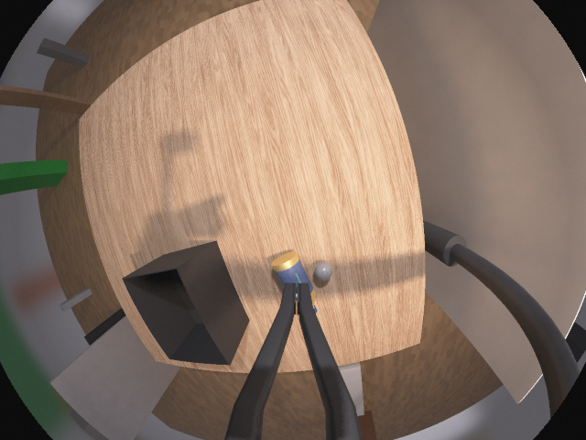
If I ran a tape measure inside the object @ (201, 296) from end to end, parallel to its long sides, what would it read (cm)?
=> 24.6 centimeters
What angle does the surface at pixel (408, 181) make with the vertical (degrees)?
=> 90 degrees
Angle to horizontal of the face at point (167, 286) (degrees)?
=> 90 degrees
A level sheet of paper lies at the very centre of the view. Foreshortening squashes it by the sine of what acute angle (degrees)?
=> 78 degrees
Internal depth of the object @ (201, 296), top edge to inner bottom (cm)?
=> 17.4 centimeters
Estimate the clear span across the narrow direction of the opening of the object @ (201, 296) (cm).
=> 19.7 centimeters
